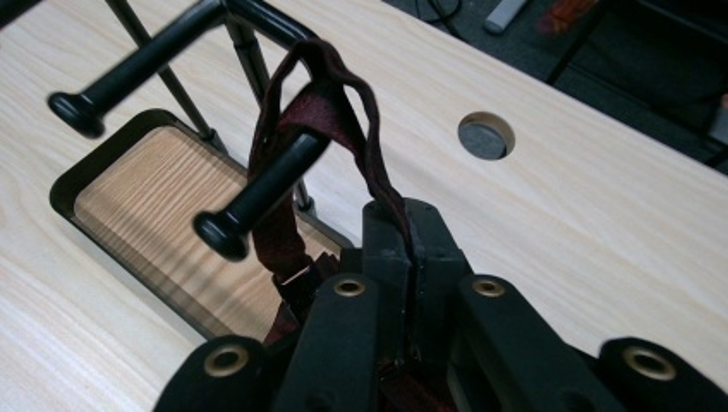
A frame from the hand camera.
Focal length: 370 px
**What's the distance to pixel (x=404, y=90) from the camera position?**
33.6 cm

**How far is pixel (x=459, y=268) from me, looking through this camera?**
8.0 cm

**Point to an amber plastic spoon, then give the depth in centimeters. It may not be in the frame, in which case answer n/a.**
n/a

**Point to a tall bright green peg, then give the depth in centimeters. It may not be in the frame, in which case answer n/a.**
n/a

